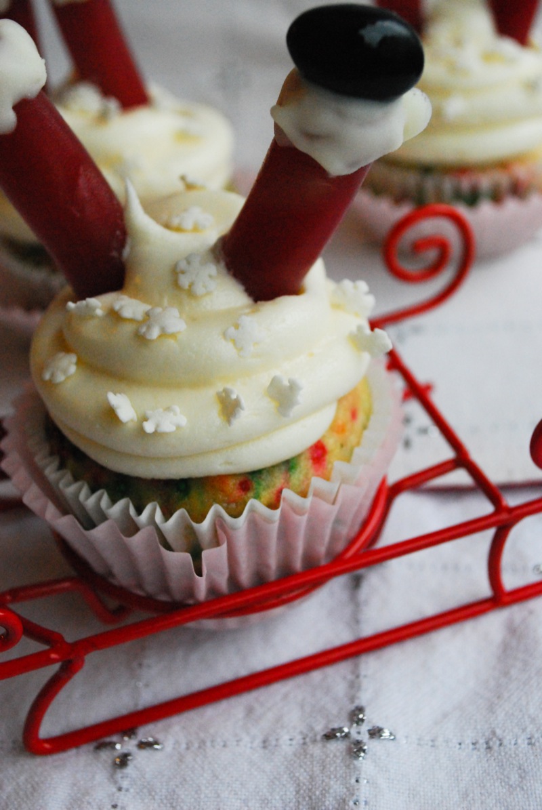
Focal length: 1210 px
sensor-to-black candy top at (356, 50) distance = 17.0 centimeters
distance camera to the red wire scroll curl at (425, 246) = 26.0 centimeters
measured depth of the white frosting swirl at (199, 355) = 20.6 centimeters
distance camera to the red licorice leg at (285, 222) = 20.0 centimeters
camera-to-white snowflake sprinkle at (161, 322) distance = 20.7 centimeters
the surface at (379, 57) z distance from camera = 17.0 centimeters
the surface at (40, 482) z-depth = 23.2 centimeters
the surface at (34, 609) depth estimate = 24.4 centimeters
